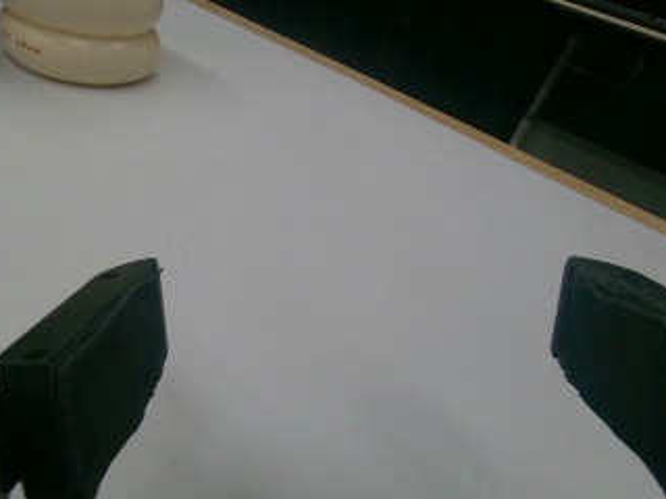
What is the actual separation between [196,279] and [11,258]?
0.071 m

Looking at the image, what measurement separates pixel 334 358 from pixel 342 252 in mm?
69

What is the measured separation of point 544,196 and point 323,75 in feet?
0.780

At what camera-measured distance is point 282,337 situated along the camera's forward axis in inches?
7.05

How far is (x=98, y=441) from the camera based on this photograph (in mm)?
66

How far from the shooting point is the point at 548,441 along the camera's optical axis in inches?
6.91

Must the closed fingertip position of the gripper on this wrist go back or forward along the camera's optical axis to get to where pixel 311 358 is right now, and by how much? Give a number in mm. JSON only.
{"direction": "forward", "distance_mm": 63}

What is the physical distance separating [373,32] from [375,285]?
4.725ft

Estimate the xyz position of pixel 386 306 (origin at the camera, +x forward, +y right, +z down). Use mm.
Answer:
(210, 24, 26)

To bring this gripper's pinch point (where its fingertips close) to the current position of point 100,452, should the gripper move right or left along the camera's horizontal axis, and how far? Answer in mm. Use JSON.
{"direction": "left", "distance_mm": 40}

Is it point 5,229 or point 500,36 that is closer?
point 5,229

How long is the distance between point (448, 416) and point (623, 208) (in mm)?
371

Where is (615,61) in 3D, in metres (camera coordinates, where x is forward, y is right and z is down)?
(1.396, 0.857, -0.574)

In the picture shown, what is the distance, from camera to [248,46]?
1.520 ft

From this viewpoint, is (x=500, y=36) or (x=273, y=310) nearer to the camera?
(x=273, y=310)

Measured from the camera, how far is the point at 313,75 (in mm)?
444

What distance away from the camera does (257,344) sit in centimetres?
17.3

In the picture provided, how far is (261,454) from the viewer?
0.141 metres

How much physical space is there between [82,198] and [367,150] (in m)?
0.201

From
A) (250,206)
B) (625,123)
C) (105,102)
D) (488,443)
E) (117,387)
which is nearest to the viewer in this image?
(117,387)

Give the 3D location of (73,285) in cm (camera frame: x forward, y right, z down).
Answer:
(17.0, -10.0, 1.4)

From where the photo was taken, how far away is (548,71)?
58.28 inches

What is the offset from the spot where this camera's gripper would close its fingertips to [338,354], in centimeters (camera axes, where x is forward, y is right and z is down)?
(6.8, -0.3, 3.5)

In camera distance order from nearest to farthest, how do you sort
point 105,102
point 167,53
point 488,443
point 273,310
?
point 488,443
point 273,310
point 105,102
point 167,53

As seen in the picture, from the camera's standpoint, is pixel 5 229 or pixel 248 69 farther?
pixel 248 69

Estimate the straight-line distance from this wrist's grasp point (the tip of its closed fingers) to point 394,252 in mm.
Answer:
136

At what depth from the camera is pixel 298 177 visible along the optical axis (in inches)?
11.09
